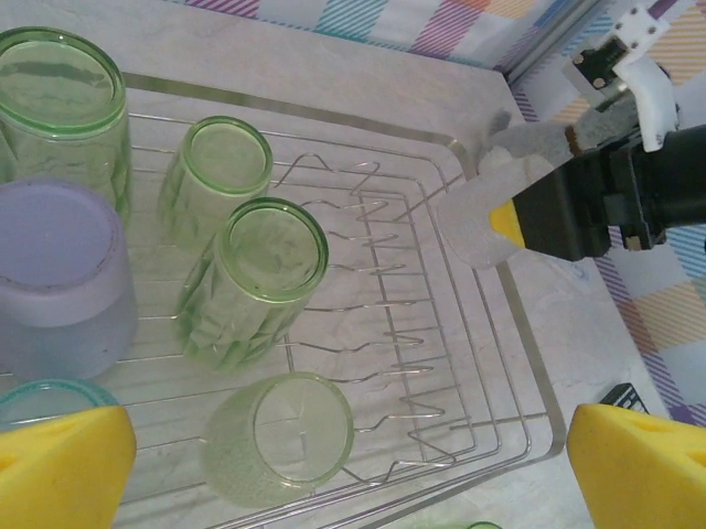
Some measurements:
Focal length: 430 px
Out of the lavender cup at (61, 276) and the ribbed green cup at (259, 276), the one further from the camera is the ribbed green cup.
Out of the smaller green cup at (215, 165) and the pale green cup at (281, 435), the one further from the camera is the smaller green cup.
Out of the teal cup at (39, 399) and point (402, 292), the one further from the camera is point (402, 292).
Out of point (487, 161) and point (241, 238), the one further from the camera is point (487, 161).
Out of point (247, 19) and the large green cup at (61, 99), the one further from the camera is point (247, 19).
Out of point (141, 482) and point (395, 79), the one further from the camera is point (395, 79).
